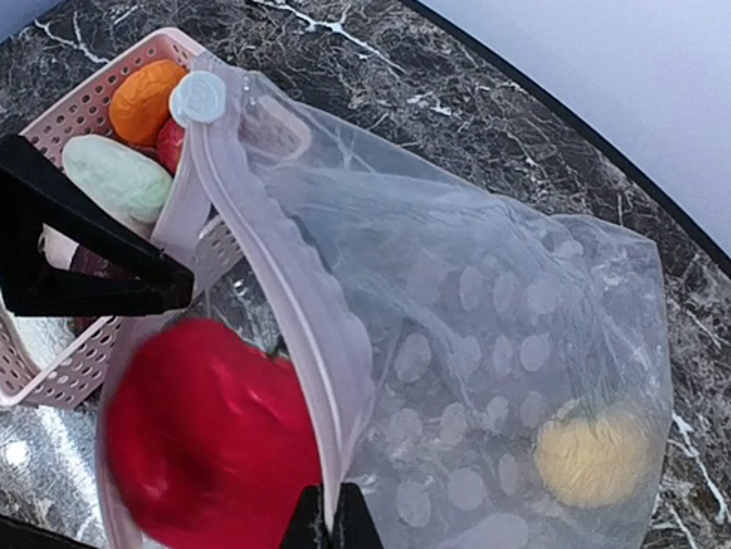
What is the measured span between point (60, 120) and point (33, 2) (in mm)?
358

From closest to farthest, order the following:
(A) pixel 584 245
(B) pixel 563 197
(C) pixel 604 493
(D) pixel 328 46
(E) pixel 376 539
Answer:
1. (E) pixel 376 539
2. (C) pixel 604 493
3. (A) pixel 584 245
4. (B) pixel 563 197
5. (D) pixel 328 46

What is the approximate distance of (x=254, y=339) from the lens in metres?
0.378

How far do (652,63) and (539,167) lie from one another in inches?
5.62

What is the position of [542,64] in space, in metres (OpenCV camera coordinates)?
(0.184, -0.211, 0.473)

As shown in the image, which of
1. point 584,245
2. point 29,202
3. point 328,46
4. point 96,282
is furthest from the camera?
point 328,46

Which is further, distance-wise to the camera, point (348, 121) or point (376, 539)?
point (348, 121)

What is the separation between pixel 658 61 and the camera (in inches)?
14.32

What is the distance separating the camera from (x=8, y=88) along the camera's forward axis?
49.4cm

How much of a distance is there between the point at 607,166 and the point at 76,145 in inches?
19.04

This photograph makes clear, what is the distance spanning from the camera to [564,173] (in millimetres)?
436

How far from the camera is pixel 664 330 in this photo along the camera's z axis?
1.241 ft

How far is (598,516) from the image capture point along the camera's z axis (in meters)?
0.308

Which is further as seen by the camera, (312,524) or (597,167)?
(597,167)

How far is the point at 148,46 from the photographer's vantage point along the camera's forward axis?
0.400m

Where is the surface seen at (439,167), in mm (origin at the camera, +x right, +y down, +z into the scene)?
(65, -93, 438)

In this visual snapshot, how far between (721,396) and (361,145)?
38.5 centimetres

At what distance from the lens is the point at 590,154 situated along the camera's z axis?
1.461ft

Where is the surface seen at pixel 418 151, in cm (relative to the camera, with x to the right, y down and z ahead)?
(4.8, -10.9, 44.5)

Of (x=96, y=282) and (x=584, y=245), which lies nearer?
(x=96, y=282)

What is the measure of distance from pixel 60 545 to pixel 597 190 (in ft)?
1.519

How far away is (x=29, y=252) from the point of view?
14.1 cm

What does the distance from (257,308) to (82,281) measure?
235 mm
